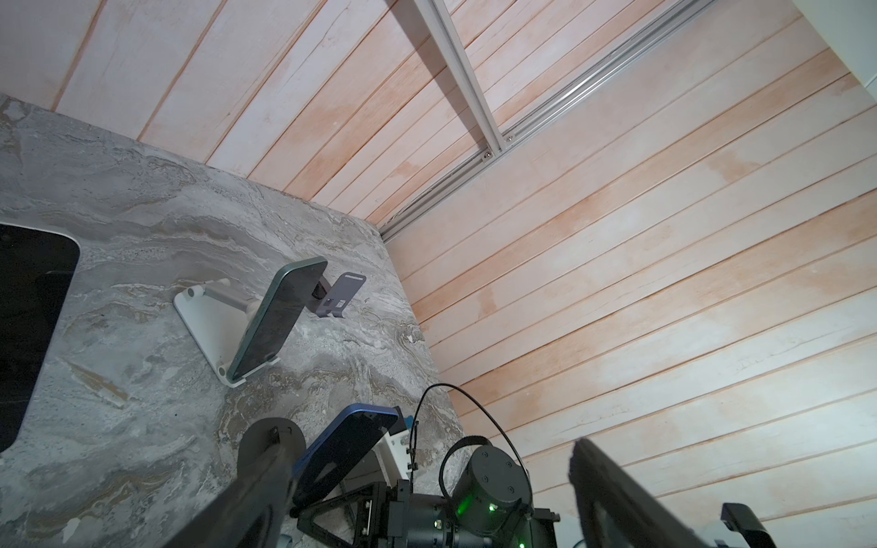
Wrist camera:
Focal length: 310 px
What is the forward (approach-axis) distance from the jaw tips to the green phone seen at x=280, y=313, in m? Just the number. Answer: 0.211
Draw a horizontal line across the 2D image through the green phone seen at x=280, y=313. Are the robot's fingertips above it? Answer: No.
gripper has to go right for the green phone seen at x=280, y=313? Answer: No.
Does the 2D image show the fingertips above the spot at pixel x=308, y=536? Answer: Yes.
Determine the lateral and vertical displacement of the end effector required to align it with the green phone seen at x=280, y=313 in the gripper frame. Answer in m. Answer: 0.151 left, then 0.081 down
